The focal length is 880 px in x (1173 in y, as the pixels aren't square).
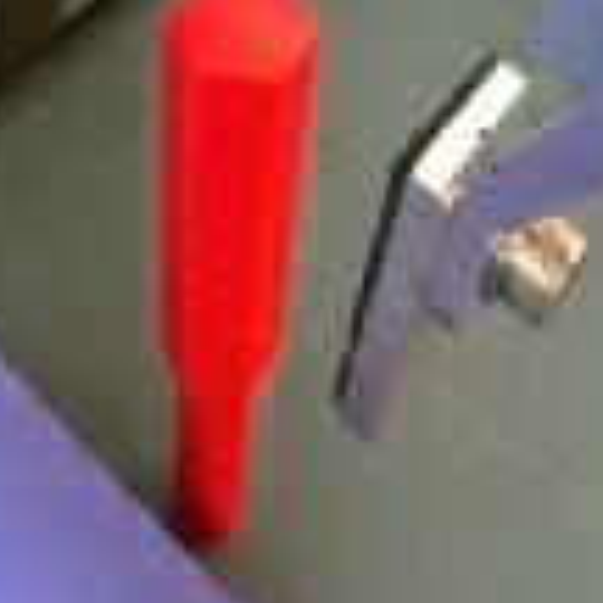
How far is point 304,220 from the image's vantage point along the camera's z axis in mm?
256

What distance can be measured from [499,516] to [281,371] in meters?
0.057

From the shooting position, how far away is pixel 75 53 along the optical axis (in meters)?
0.283

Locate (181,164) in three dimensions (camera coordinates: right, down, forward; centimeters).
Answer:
(-1.8, -1.6, 13.3)

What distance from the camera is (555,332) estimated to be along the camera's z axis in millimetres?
246

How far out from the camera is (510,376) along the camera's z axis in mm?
236

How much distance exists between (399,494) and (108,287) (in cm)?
8.6

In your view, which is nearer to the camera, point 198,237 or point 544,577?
point 198,237

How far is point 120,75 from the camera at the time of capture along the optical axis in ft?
0.917

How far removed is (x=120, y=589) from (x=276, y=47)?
0.212ft

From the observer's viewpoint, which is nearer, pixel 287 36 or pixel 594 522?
pixel 287 36

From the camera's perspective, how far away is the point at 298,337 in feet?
0.765

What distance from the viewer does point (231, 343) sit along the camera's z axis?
6.05 inches

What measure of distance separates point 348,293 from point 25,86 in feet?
0.379

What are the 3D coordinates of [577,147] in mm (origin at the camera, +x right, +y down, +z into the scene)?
(30, -13, 105)

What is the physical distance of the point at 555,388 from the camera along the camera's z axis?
0.236m

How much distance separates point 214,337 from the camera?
152 mm

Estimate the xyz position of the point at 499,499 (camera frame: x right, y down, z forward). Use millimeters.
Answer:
(45, 35, 216)

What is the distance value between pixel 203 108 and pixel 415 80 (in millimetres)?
177
